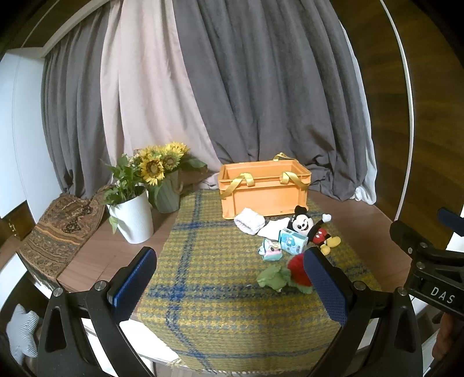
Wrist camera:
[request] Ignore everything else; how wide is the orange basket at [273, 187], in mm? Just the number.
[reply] 284
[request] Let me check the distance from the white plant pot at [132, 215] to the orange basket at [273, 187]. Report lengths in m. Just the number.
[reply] 0.428
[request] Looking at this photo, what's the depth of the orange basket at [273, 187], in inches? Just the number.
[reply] 21.0
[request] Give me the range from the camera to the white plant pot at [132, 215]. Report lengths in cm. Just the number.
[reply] 46.7
